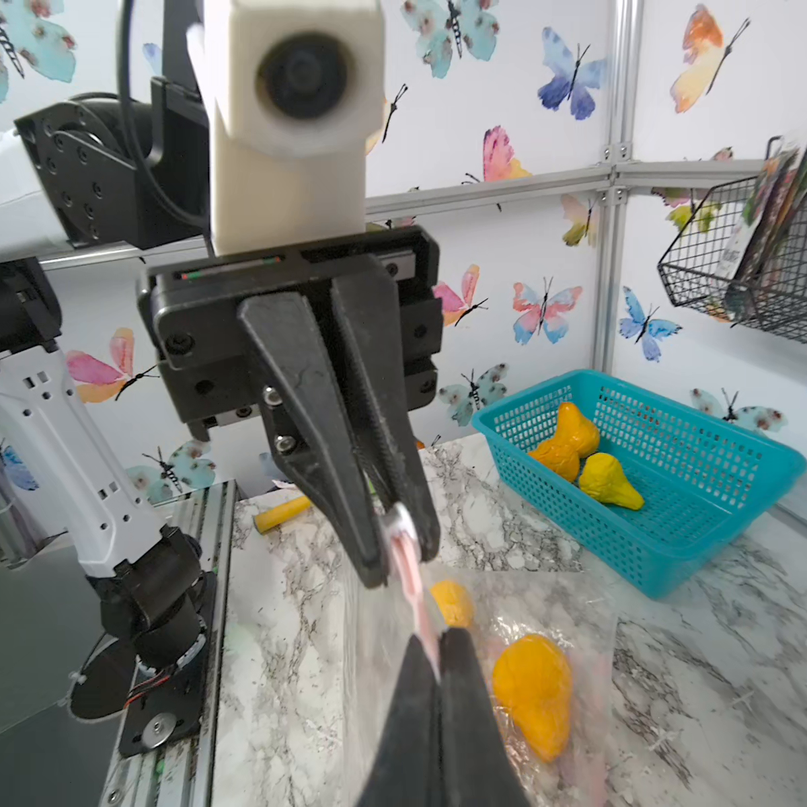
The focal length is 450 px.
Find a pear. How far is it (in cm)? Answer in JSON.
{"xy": [534, 691], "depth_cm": 37.6}
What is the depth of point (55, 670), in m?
0.504
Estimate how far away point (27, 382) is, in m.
0.352
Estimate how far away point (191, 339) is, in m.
0.121
